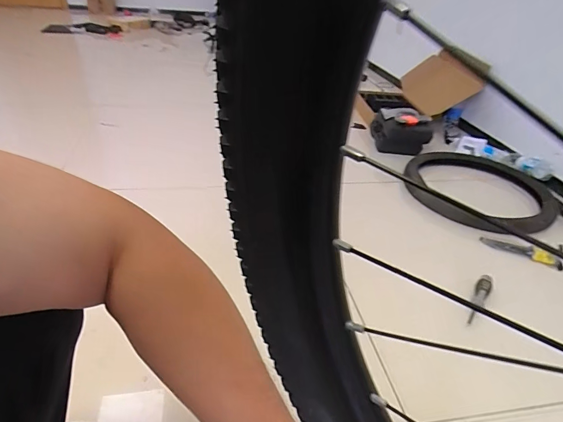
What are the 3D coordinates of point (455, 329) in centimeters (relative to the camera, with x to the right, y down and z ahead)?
(38.0, 26.1, 81.6)

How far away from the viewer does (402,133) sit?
54.95 inches

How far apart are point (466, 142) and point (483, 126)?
0.847ft

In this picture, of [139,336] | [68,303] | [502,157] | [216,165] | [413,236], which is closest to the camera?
[68,303]

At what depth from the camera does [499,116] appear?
154.2cm

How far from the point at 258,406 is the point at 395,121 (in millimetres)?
1318

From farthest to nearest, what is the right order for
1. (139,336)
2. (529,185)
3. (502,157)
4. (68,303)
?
1. (502,157)
2. (529,185)
3. (139,336)
4. (68,303)

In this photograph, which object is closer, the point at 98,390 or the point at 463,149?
the point at 98,390

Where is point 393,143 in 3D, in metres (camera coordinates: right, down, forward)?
(0.428, -0.259, 1.420)

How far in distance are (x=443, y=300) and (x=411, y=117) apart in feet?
2.681

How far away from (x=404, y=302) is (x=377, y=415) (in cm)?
69.3

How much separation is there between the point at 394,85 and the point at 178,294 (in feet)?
6.703

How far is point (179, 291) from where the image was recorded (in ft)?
0.878

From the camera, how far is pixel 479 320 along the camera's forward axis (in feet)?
2.627

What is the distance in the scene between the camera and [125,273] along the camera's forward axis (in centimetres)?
25.6

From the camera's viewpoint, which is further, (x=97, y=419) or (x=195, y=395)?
(x=97, y=419)

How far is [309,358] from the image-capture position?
206mm

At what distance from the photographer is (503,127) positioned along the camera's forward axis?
1.575 meters

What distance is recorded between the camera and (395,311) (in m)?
0.855

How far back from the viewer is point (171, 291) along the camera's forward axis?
0.267m

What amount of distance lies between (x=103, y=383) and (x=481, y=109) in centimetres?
163.7

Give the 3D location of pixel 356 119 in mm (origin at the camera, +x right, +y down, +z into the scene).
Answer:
(336, -414, 1663)
